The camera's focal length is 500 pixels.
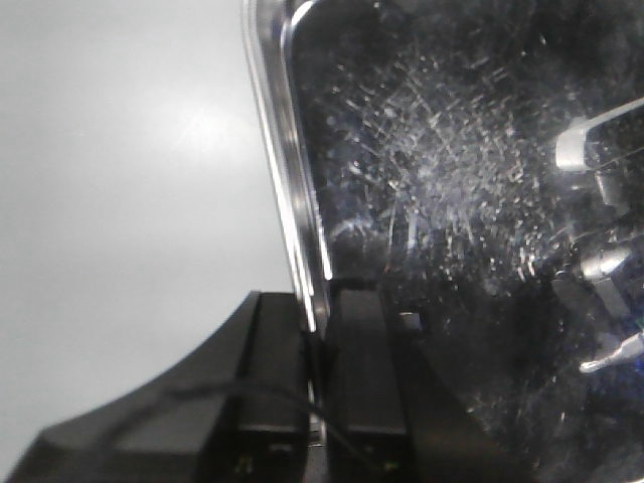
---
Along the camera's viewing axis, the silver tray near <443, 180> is 169mm out.
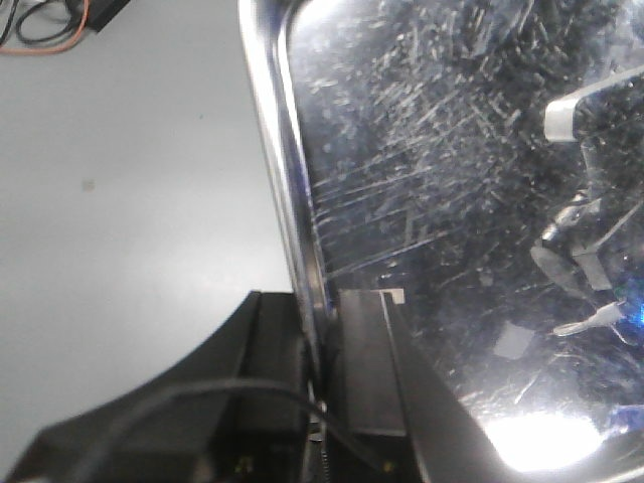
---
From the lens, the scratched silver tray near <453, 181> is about 139mm away.
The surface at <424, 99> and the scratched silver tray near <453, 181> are 24mm apart.
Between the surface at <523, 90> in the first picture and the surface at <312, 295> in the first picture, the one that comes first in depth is the surface at <312, 295> in the first picture.
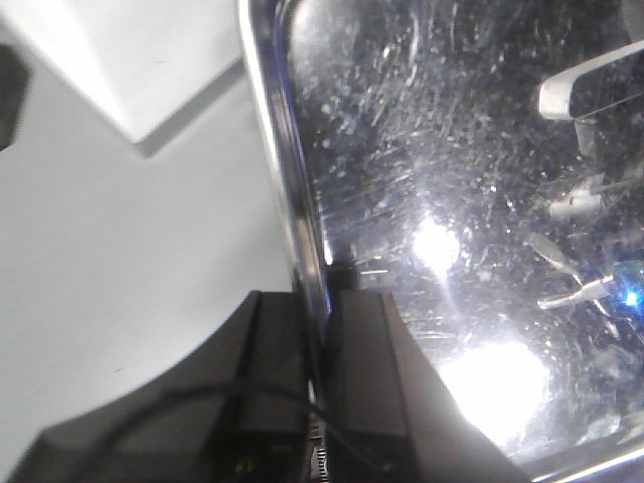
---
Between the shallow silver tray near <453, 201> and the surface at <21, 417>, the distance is 1154mm.
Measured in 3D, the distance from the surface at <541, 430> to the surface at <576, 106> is 109mm.
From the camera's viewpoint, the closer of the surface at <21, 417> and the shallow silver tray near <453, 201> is the shallow silver tray near <453, 201>.
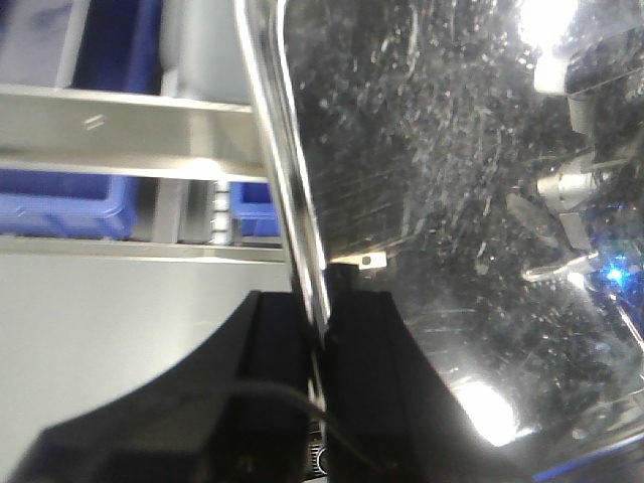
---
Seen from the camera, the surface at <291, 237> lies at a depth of 128mm.
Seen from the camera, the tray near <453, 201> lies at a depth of 169mm.
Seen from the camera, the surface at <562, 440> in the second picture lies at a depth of 179mm.
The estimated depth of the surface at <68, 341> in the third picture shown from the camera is 1002mm.
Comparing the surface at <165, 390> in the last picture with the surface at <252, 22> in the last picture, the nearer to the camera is the surface at <165, 390> in the last picture.
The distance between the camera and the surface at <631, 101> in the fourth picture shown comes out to 187mm.
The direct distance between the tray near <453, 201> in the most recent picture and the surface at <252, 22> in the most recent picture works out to 87mm.
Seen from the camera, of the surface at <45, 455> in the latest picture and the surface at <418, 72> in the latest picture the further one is the surface at <418, 72> in the latest picture.
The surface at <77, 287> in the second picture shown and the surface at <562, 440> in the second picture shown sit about 1041mm from each other.
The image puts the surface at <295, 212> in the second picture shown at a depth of 105mm.
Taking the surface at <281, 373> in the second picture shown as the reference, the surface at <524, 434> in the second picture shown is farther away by 88mm.
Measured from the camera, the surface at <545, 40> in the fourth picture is 163mm away.
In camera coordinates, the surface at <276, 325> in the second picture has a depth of 101mm.
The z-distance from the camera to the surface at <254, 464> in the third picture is 76mm.
